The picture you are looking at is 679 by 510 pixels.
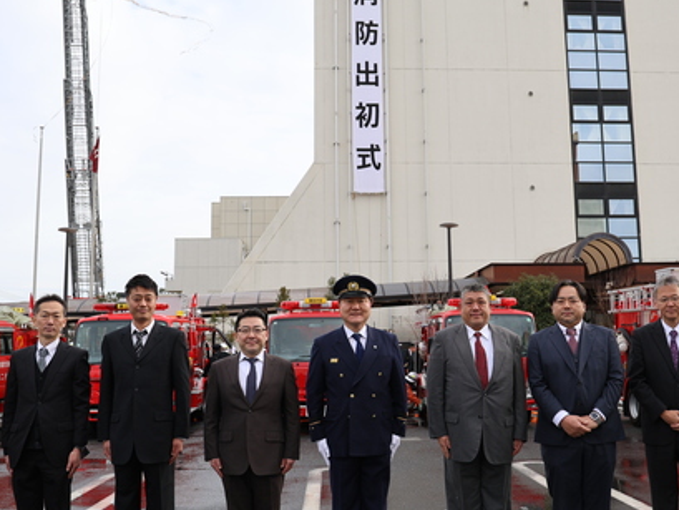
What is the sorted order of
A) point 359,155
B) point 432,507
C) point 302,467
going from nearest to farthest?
point 432,507
point 302,467
point 359,155

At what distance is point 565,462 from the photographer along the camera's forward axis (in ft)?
17.5

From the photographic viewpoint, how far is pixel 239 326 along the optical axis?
5.44m

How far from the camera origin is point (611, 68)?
38236 millimetres

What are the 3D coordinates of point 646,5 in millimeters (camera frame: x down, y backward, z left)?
(-12545, -38044, -15484)

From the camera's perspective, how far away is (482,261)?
36.3 m

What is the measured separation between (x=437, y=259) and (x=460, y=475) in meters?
31.1

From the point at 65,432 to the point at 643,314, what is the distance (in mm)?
12247

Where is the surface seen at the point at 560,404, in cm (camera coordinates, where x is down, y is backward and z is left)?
(107, -544, -159)

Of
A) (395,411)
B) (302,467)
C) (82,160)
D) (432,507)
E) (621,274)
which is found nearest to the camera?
(395,411)

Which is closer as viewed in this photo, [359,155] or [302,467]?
[302,467]

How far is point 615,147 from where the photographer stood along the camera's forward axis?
37678mm

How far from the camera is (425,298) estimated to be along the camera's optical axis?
105 ft

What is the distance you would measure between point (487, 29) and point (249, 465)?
3565cm

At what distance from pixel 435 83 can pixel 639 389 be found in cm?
3264

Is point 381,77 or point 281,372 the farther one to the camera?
point 381,77

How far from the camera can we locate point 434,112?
3666cm

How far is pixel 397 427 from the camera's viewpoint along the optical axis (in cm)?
535

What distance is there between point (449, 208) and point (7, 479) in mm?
28559

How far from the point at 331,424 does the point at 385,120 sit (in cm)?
3228

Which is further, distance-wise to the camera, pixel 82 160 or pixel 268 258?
pixel 82 160

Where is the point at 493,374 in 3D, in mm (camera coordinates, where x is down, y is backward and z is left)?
(862, -5469, -1115)

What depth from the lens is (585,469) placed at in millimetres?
5345
